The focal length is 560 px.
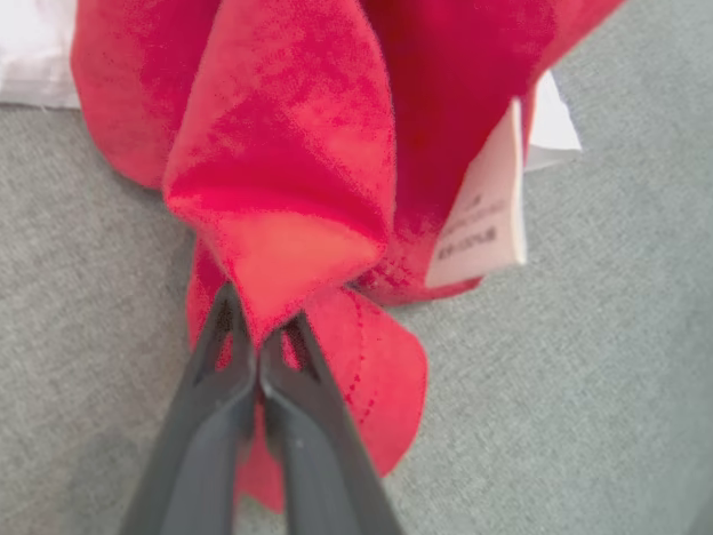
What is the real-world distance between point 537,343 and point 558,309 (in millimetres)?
17

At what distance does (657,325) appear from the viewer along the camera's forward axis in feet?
0.741

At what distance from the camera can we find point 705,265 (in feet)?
0.826

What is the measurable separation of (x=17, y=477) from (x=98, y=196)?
0.072 m

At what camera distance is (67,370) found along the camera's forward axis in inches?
4.97

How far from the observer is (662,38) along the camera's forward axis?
29.3cm

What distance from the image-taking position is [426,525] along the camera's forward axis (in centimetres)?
16.0

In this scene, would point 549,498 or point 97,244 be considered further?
point 549,498

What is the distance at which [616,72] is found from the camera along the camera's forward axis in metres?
0.263

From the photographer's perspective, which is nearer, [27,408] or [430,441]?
[27,408]

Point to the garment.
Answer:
[339,47]

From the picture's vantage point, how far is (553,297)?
0.204m

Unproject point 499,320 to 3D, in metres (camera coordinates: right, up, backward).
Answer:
(0.046, -0.017, -0.191)

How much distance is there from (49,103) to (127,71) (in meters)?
0.044

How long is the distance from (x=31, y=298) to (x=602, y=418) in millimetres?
181

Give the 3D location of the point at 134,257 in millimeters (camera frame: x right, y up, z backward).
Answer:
(-58, 3, -141)

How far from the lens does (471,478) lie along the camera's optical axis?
171mm

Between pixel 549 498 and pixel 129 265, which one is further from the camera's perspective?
pixel 549 498
